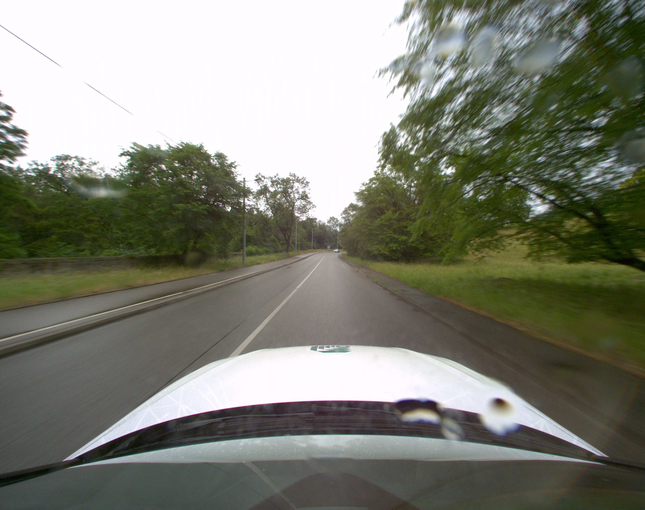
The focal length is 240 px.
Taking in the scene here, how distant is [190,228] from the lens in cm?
1701

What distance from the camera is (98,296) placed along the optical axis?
7.97 meters

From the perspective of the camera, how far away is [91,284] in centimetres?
869

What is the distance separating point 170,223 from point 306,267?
12.9 m

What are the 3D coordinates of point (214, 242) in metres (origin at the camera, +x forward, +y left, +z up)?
(25.93, 12.05, 1.13)

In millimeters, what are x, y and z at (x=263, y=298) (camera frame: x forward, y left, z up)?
(8349, 2193, -1548)

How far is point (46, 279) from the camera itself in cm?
890

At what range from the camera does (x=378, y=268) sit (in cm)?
1904

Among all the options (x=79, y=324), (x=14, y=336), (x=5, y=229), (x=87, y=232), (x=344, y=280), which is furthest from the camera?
(x=87, y=232)

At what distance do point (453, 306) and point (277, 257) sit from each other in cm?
3395

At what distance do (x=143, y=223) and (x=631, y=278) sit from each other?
26993 millimetres

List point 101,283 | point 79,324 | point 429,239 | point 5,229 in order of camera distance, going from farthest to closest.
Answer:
point 429,239
point 5,229
point 101,283
point 79,324

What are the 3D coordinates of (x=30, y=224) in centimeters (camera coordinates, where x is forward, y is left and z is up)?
(2741, 3372, 322)

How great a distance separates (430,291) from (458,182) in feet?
13.8

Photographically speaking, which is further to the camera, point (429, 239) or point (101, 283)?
point (429, 239)

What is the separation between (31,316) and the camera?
5506 millimetres

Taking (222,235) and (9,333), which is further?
(222,235)

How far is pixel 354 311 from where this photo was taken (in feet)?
21.4

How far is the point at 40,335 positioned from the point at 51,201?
4481 cm

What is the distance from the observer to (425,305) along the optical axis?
21.7 ft

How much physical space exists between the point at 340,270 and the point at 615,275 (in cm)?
1631

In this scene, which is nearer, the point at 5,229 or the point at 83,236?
the point at 5,229

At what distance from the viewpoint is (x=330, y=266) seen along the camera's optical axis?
1048 inches
